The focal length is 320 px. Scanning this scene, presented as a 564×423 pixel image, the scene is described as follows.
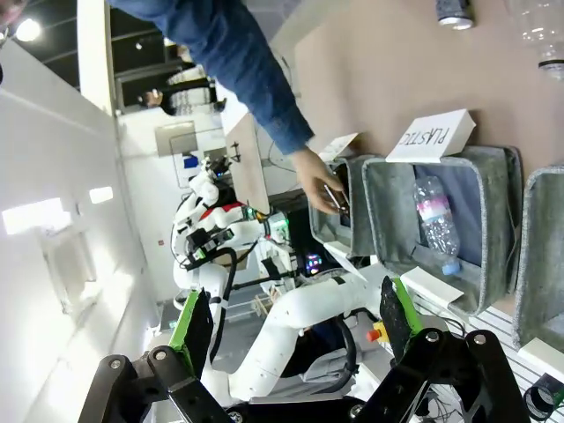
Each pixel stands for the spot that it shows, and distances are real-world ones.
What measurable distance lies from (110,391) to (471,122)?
490 mm

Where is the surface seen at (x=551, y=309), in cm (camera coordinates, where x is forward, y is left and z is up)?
(30.2, -35.3, -12.0)

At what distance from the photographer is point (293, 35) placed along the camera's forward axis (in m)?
2.94

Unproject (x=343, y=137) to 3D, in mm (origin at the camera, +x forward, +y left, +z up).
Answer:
(791, -156, 203)

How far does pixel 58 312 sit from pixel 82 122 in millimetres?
2648

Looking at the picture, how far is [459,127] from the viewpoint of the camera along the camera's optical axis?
1.257ft

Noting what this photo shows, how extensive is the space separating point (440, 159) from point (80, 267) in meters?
3.42

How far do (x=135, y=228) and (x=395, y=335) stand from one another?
5801 millimetres

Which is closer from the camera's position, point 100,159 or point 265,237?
point 265,237

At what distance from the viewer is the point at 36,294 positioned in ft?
6.25

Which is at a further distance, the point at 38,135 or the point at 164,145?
the point at 164,145

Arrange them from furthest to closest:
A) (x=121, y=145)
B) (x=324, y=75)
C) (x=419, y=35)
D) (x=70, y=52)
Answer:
1. (x=121, y=145)
2. (x=70, y=52)
3. (x=324, y=75)
4. (x=419, y=35)

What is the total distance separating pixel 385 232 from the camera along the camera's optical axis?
62.3cm

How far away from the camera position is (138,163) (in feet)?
16.87

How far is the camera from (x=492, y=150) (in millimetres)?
360

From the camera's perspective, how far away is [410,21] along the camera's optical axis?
0.46 m

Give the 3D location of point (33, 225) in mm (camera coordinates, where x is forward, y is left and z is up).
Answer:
(2110, 2053, -59)

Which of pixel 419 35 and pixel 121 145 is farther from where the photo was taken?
pixel 121 145

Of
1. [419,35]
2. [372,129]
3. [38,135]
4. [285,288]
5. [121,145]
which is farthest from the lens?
[121,145]

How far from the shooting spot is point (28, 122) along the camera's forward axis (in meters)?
2.21

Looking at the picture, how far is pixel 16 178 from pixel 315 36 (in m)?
2.52

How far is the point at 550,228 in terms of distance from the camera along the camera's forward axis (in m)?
0.28

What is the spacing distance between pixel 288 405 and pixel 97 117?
5.28 m
